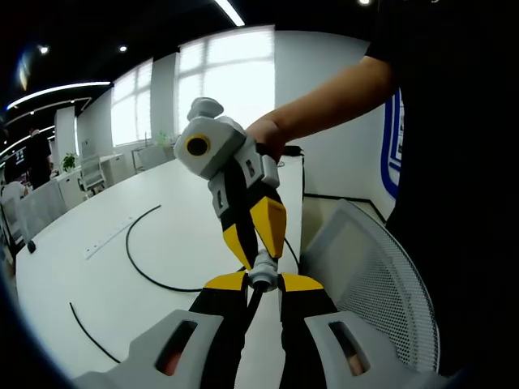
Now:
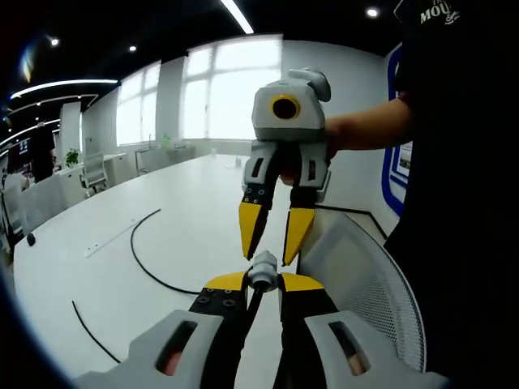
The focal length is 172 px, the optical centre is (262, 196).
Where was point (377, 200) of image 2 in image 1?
[377, 187]
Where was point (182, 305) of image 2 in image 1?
[181, 305]
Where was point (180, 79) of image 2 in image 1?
[173, 75]
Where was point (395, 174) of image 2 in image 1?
[394, 161]
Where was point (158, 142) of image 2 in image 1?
[154, 139]
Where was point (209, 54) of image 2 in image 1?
[201, 49]
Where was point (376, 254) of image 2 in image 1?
[381, 240]
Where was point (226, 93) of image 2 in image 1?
[220, 86]
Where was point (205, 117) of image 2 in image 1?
hidden
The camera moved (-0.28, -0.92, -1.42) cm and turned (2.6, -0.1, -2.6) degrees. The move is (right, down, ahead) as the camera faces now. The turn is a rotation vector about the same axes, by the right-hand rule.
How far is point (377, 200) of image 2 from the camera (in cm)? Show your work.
Same point in image 1: (377, 187)
Lens distortion: too large to triangulate
Depth: about 217.2 cm
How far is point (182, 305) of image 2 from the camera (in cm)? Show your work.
Same point in image 1: (181, 305)
Lens distortion: too large to triangulate
Depth: about 26.7 cm
